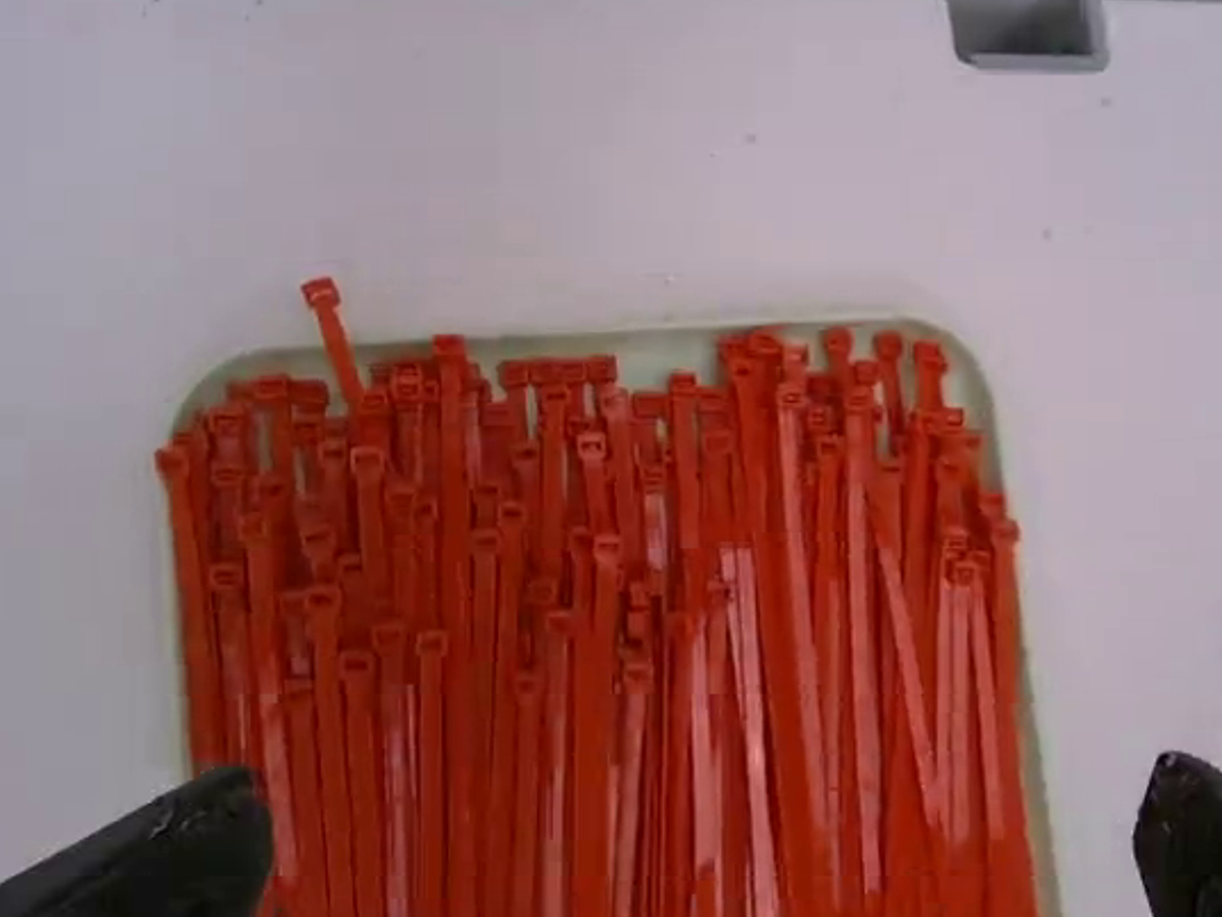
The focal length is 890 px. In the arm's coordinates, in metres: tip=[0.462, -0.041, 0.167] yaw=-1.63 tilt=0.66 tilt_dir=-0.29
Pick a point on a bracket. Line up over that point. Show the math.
Bracket: pixel (1022, 26)
Spot straight below the gripper: (603, 708)
Error right in the picture ≈ 0.169 m
Error up in the picture ≈ 0.270 m
Picture right, in the arm's axes = (cos(yaw), sin(yaw)) = (cos(-1.63), sin(-1.63)) = (-0.059, -0.998)
Picture up, in the arm's axes = (-sin(yaw), cos(yaw)) = (0.998, -0.059)
Move = error right * picture right + error up * picture up = 0.169 * (-0.059, -0.998) + 0.270 * (0.998, -0.059) = (0.259, -0.185) m
Goal = tip + move = (0.462, -0.041) + (0.259, -0.185) = (0.721, -0.226) m
Distance to move = sqrt(0.259^2 + (-0.185)^2) = 0.318 m
Lined up to begin with (within 0.02 m)? 0.318 >= 0.02, so no
